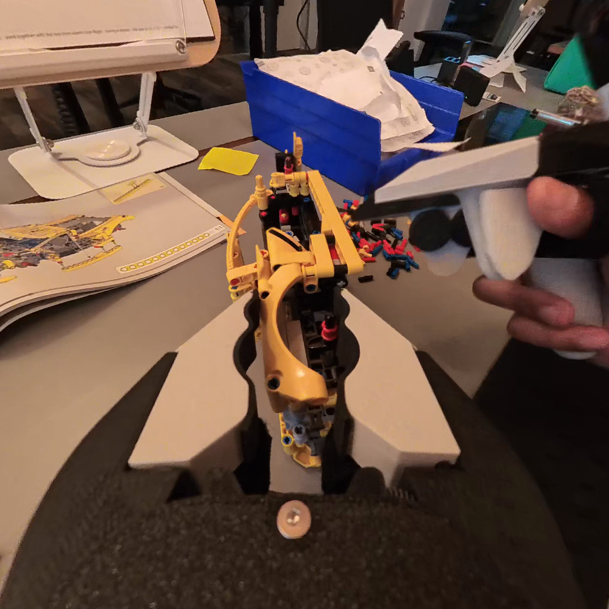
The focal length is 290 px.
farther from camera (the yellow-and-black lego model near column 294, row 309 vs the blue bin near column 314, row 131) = the blue bin
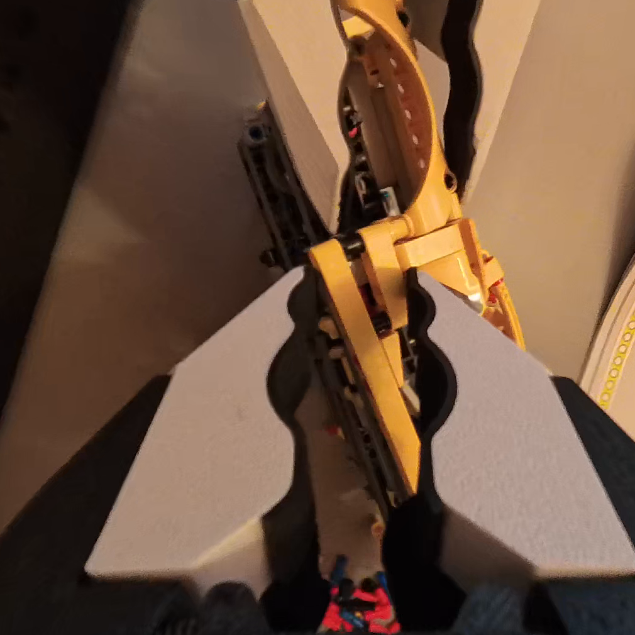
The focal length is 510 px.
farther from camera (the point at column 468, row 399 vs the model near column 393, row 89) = the model near column 393, row 89
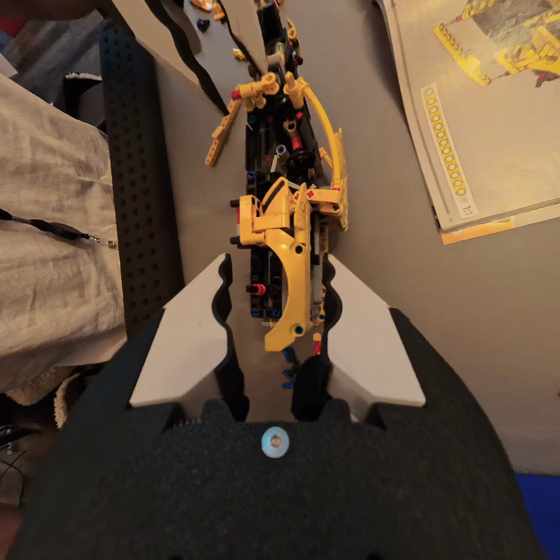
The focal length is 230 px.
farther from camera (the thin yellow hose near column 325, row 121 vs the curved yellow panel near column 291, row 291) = the thin yellow hose
